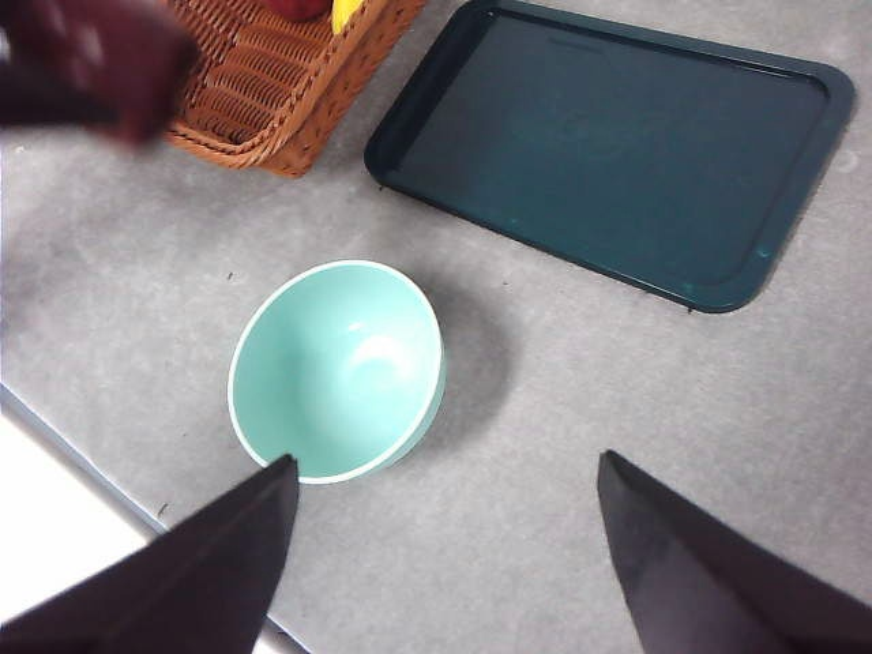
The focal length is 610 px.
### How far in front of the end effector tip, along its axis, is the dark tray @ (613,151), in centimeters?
Roughly 28 centimeters.

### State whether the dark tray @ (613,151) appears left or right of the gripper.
Hmm, right.

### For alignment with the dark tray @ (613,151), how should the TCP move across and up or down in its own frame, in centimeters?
Go 10 centimeters right and 4 centimeters up.

